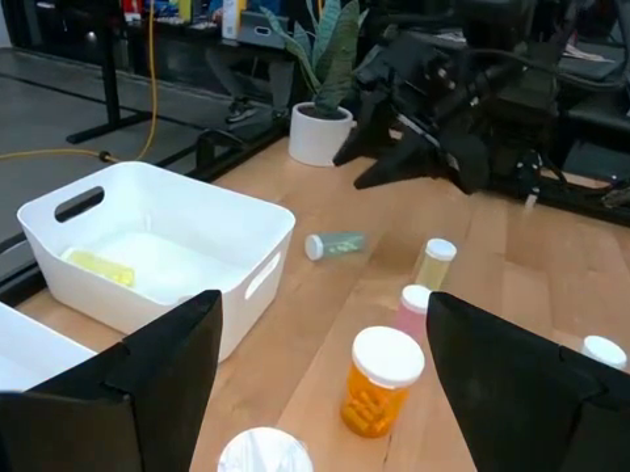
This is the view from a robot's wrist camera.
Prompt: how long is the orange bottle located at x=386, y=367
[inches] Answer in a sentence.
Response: The estimate for the length of the orange bottle located at x=386, y=367 is 2.9 in.

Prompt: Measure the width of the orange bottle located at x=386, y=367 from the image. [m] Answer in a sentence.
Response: The orange bottle located at x=386, y=367 has a width of 0.037 m.

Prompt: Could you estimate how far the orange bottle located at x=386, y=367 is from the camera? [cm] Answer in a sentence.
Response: The distance between the lens and the orange bottle located at x=386, y=367 is 25.4 cm.

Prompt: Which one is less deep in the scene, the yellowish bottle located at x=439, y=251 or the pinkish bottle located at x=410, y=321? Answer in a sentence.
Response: From the camera's viewpoint, the closer of the yellowish bottle located at x=439, y=251 and the pinkish bottle located at x=410, y=321 is the pinkish bottle.

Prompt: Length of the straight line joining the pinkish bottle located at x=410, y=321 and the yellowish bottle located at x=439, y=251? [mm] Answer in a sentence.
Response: Measured in 3D, the distance from the pinkish bottle located at x=410, y=321 to the yellowish bottle located at x=439, y=251 is 90 mm.

